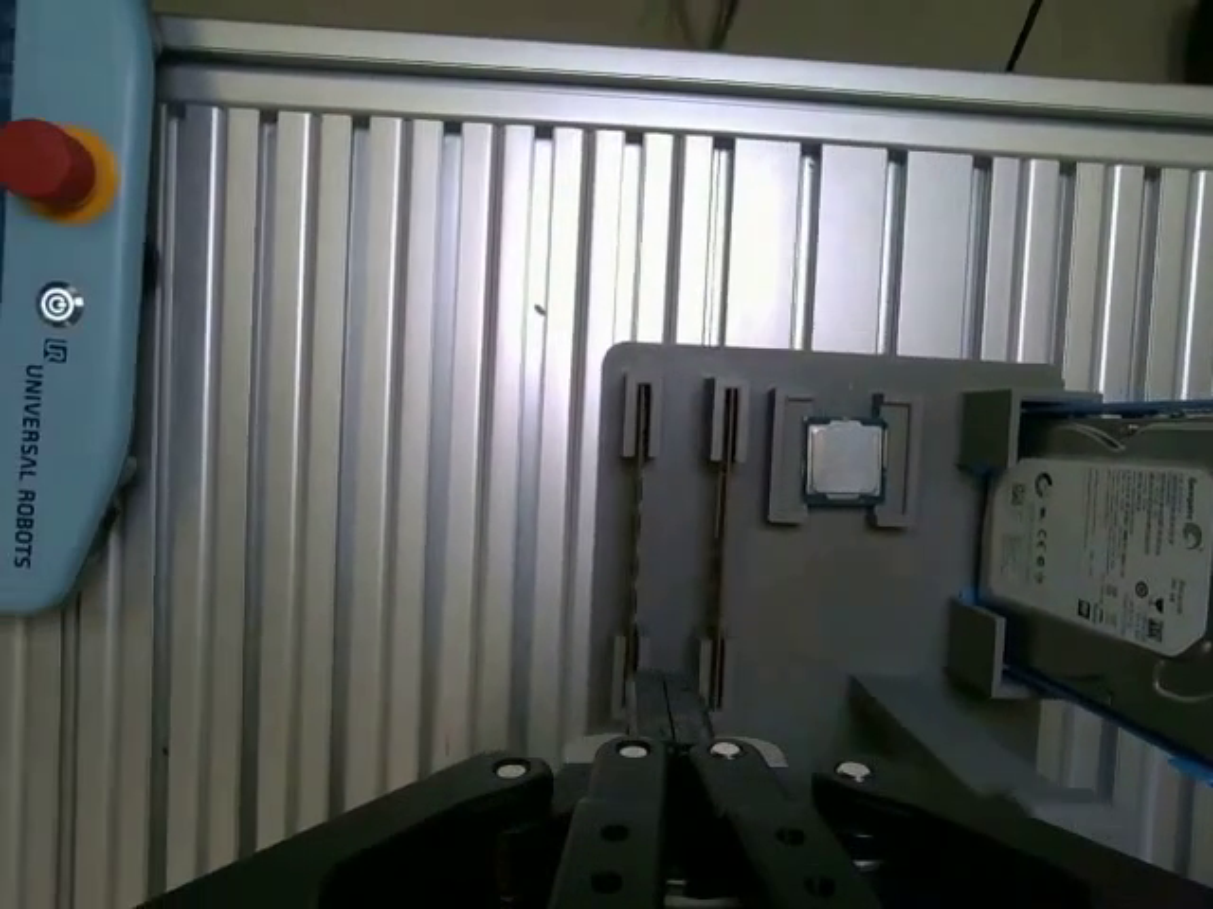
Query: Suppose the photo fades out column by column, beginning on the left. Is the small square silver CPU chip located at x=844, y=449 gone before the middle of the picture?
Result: no
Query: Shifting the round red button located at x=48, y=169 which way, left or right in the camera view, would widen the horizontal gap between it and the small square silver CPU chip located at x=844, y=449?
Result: left
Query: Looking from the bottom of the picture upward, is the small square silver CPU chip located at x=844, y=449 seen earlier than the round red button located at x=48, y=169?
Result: yes
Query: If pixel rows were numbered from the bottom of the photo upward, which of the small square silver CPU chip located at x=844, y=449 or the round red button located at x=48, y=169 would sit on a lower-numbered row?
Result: the small square silver CPU chip
